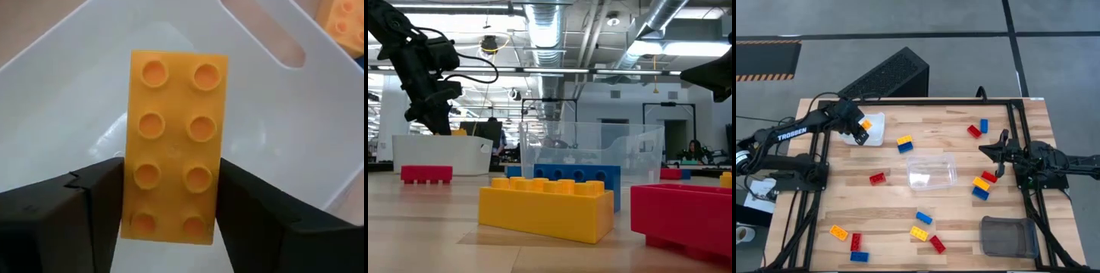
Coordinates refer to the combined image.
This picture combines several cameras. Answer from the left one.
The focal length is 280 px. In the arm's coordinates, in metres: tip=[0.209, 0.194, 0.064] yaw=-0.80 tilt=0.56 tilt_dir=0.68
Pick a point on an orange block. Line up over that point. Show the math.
Orange block: at (174, 147)
Going straight down, the gripper lands at: (167, 170)
Error right in the image ≈ 0.000 m
Error up in the image ≈ 0.007 m
Image right, in the arm's axes = (cos(yaw), sin(yaw)) = (cos(-0.80), sin(-0.80)) = (0.697, -0.717)
Image up, in the arm's axes = (-sin(yaw), cos(yaw)) = (0.717, 0.697)
Move = error right × image right + error up × image up = 0.000 × (0.697, -0.717) + 0.007 × (0.717, 0.697) = (0.005, 0.005) m
Target = tip + move = (0.209, 0.194) + (0.005, 0.005) = (0.214, 0.199) m
Length of the move = √(0.005² + 0.005²) = 0.007 m
Lined up already (within 0.02 m)? 0.007 < 0.02, so yes
